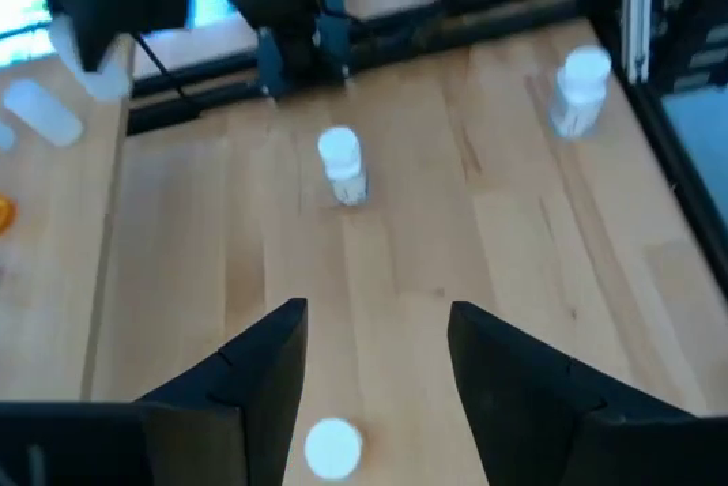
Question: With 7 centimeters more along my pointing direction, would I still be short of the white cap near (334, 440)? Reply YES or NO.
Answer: YES

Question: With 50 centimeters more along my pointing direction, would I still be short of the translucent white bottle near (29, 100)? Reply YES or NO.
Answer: NO

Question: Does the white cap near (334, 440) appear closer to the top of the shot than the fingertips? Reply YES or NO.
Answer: NO

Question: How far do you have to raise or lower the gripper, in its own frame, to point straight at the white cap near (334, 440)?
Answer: down 20.8 centimeters

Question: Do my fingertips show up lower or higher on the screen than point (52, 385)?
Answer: higher

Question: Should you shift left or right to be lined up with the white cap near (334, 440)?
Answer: left

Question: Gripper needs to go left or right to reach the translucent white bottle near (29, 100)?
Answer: left

